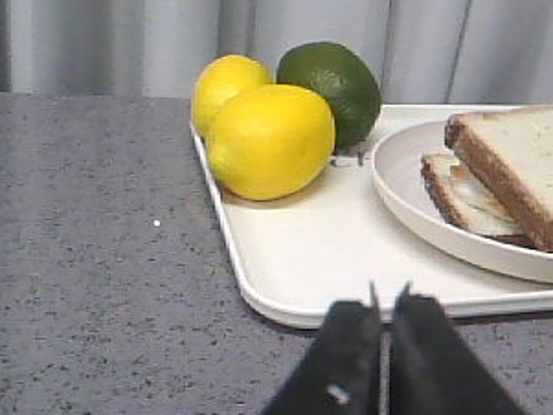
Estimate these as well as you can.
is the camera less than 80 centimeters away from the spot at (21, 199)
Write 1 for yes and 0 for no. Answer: 1
